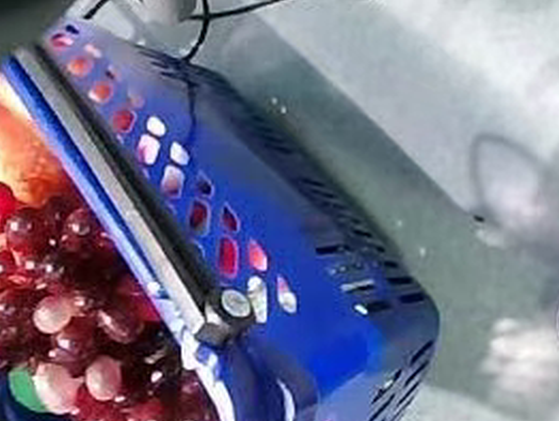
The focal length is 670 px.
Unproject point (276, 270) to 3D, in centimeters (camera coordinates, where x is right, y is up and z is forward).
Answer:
(-0.2, -2.9, 34.7)

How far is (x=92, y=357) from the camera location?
0.433m

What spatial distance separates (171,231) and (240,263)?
0.225 feet

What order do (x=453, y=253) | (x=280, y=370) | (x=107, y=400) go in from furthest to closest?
(x=453, y=253), (x=107, y=400), (x=280, y=370)

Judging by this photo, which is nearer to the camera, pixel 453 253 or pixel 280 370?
pixel 280 370

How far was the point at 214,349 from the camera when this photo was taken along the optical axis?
0.249 m

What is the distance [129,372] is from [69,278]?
6.8cm

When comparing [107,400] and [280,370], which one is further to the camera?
[107,400]

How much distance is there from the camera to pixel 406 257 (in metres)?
0.647

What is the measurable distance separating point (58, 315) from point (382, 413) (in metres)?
0.208

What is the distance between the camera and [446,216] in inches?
24.65

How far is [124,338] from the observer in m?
0.433

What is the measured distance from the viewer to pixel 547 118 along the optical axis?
1.899 ft

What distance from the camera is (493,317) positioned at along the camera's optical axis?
23.98 inches

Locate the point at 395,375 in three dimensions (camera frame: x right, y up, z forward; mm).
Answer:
(70, -98, 423)

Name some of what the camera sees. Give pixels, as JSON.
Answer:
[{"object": "basket", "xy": [291, 281]}]

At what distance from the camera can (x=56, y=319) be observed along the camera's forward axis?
0.423 m

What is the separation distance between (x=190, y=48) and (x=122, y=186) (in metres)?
0.505
